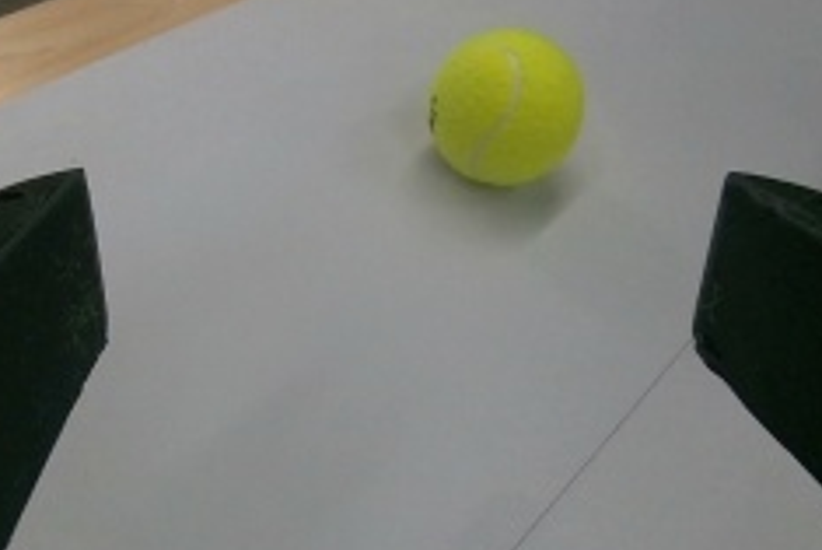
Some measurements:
Question: How wide should I open the fingers to get around the tennis ball?
Answer: about 2.4 in

Question: Say the depth of the tennis ball.
Answer: about 11.9 in

